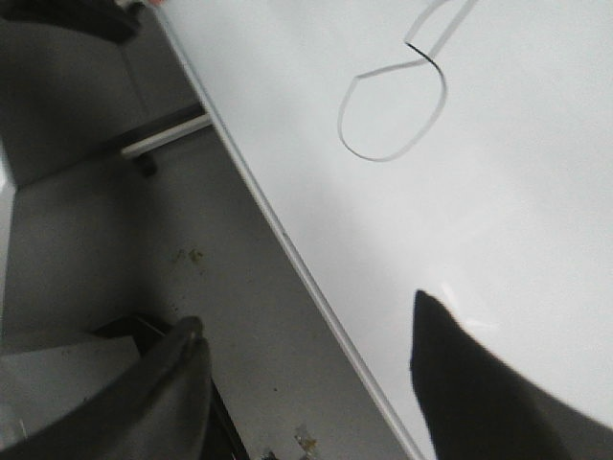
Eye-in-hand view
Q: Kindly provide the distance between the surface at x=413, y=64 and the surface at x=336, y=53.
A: around 8.9 centimetres
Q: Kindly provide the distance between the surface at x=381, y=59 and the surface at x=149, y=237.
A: around 101.3 centimetres
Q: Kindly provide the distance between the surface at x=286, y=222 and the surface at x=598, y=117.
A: around 33.6 centimetres
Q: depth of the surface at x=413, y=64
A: around 40.6 centimetres
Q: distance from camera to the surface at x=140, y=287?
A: around 123.8 centimetres
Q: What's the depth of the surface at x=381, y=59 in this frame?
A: around 42.7 centimetres
